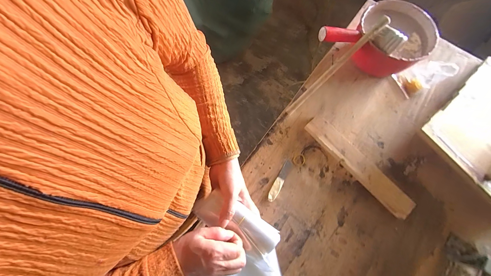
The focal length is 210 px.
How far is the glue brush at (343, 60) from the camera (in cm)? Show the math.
Edge pixels: (286, 111), (390, 19)
Physical size across the line of sight: about 34.4 cm
Size in the image = sqrt((390 - 286)^2 + (111 - 19)^2) = 139 px
Depth = focal length * physical size / size in the image = 210 * 34.4 / 139 = 52.0 cm
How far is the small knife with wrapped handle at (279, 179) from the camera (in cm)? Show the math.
Edge pixels: (290, 160), (268, 201)
Physical size across the line of sight: about 11.1 cm
Size in the image = sqrt((290 - 268)^2 + (201 - 160)^2) = 47 px
Depth = focal length * physical size / size in the image = 210 * 11.1 / 47 = 49.6 cm
